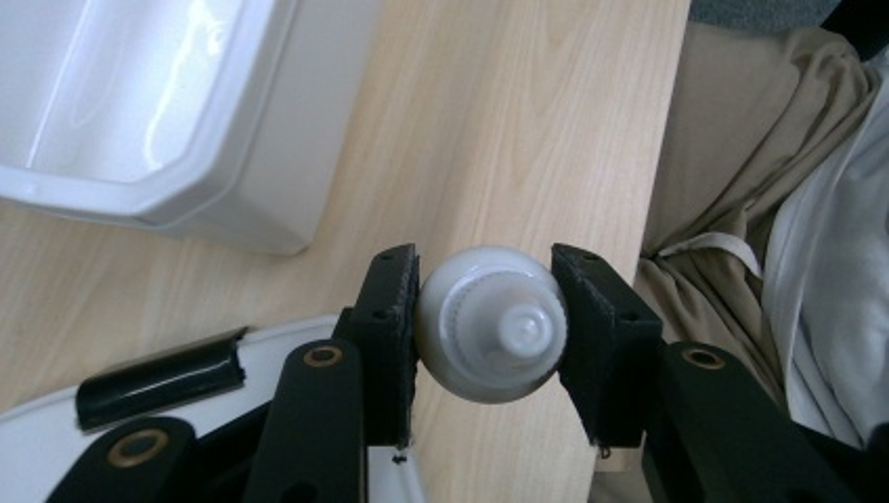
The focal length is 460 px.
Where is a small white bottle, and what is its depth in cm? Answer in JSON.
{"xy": [491, 325], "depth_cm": 8.0}
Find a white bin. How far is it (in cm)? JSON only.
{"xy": [177, 99], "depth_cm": 24.2}
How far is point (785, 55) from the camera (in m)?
0.351
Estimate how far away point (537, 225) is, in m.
0.235
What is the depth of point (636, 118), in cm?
24.7
